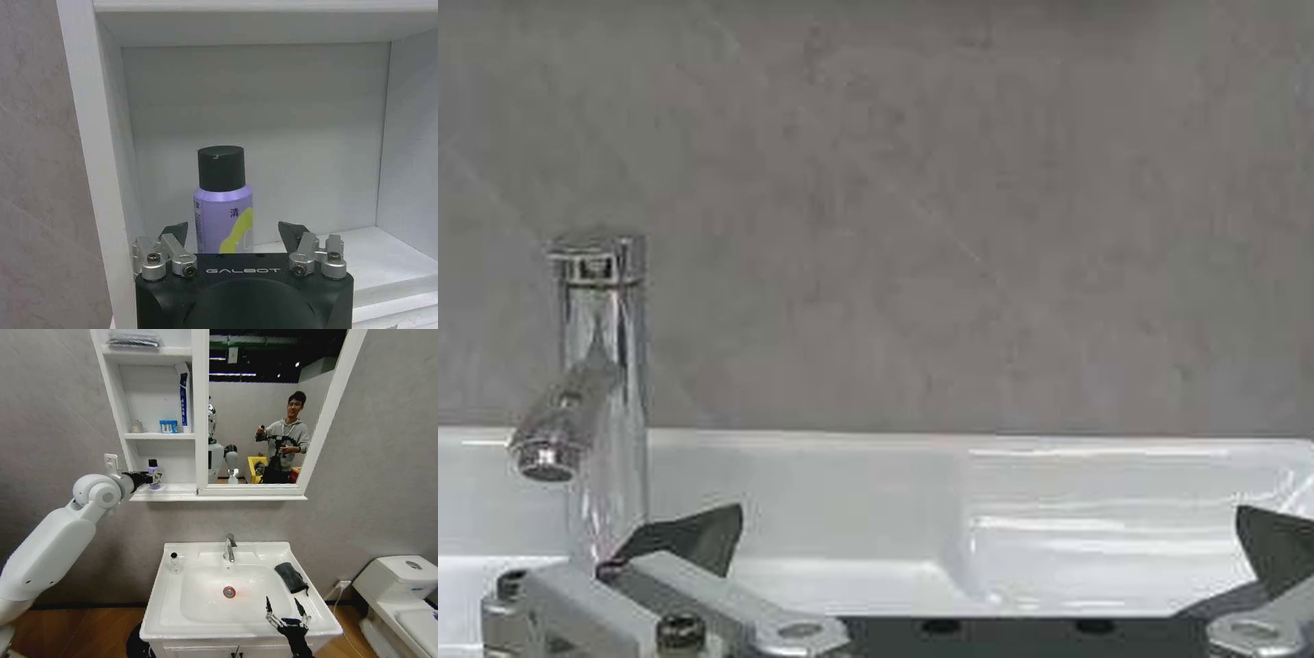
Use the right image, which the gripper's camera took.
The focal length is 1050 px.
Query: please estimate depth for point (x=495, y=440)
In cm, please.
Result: roughly 59.3 centimetres
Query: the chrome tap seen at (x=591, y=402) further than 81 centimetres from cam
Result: no
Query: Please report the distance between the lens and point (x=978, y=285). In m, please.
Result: roughly 0.600 metres
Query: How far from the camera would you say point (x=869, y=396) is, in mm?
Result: roughly 611 millimetres
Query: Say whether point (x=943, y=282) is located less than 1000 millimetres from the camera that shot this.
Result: yes
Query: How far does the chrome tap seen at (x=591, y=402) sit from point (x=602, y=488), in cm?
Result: roughly 7.7 centimetres
